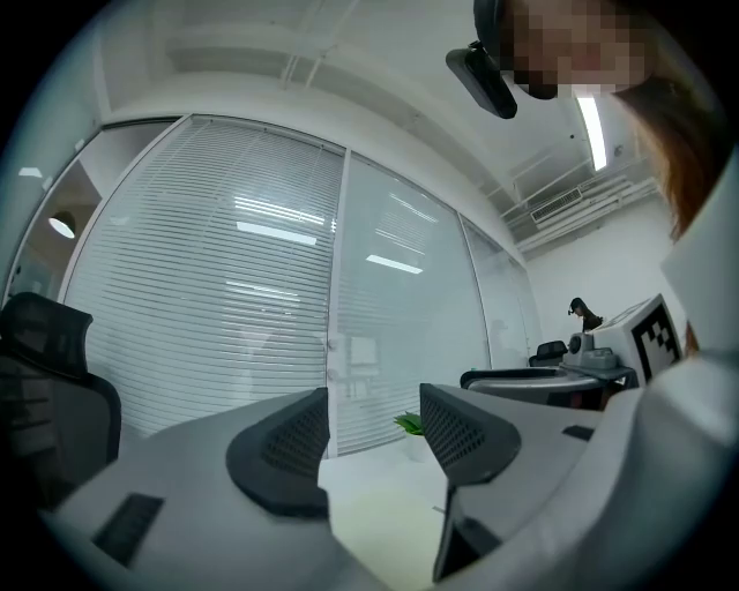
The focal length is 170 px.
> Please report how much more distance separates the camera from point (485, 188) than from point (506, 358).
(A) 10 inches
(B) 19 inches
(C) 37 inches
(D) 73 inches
(C) 37 inches
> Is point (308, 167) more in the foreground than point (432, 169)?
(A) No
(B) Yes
(B) Yes
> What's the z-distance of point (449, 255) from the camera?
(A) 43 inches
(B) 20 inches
(A) 43 inches
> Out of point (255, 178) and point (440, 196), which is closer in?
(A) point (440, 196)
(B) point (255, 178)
(B) point (255, 178)
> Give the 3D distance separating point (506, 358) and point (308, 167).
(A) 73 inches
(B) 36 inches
(A) 73 inches
